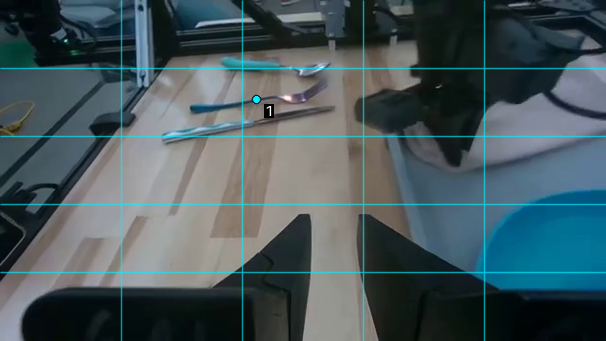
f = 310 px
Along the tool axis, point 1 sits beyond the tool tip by 36 cm.
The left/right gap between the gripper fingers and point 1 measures 8 cm to the left.
